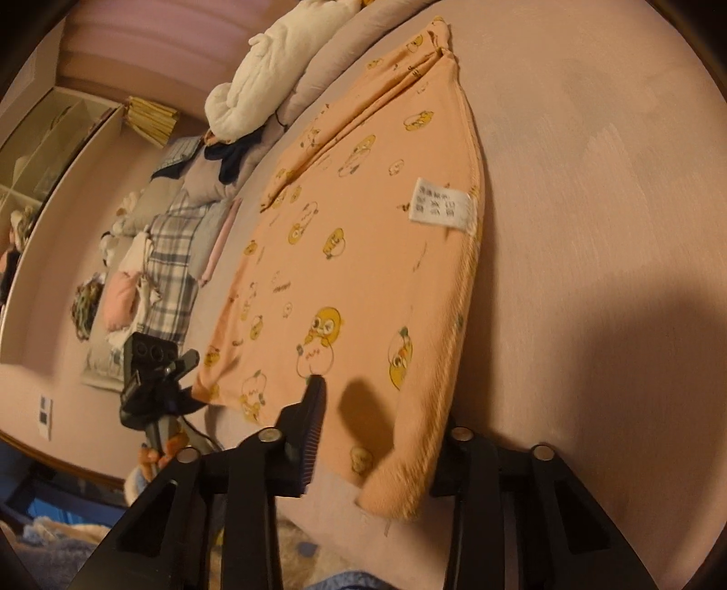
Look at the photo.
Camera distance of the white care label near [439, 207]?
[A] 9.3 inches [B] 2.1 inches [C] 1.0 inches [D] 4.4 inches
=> D
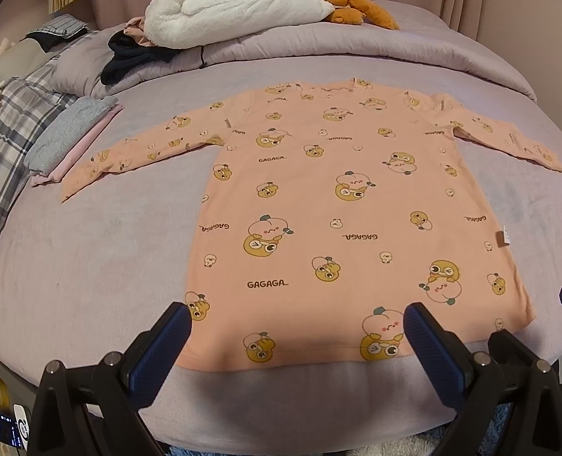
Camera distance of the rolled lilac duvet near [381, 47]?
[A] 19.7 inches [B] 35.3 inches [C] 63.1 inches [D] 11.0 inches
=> A
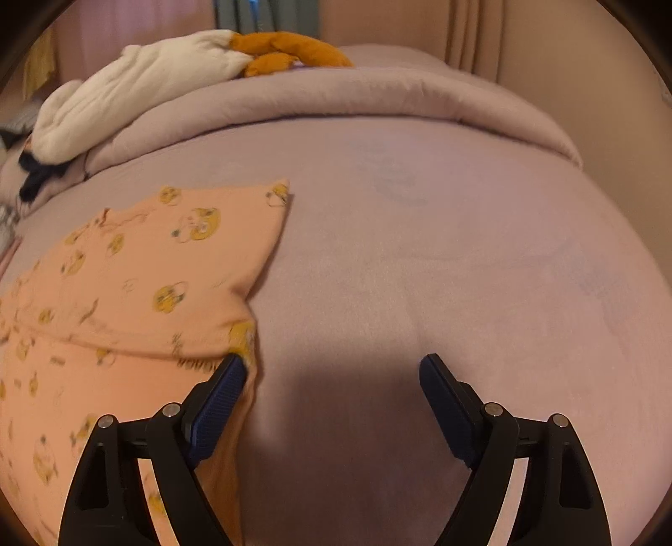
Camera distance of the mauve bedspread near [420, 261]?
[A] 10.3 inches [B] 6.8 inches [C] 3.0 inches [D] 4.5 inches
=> B
